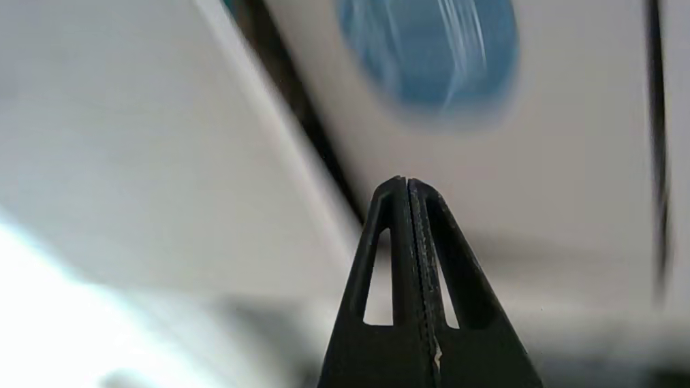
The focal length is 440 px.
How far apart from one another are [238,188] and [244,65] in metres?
0.101

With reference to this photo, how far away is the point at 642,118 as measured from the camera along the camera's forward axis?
0.181 metres

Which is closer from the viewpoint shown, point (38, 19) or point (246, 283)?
point (38, 19)

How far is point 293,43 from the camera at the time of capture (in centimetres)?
24.1

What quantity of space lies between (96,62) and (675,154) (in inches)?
13.08

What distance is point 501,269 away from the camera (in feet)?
0.910

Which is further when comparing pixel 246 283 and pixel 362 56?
pixel 246 283

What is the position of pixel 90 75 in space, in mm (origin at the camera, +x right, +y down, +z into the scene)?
(-173, -80, 313)

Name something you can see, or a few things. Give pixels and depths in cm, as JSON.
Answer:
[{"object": "round blue sticker", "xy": [428, 37], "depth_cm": 20.3}]

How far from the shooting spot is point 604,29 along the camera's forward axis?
6.58 inches

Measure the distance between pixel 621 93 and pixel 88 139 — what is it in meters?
0.375

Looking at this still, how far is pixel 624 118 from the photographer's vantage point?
18.5 cm

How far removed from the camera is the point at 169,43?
0.863 ft

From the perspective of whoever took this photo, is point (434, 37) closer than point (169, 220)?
Yes

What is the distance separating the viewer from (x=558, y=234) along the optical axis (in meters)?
0.241

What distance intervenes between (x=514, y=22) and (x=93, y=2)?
0.232 m

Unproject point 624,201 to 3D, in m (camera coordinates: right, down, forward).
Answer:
(0.136, 0.003, 0.209)

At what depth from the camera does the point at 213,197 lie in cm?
34.9
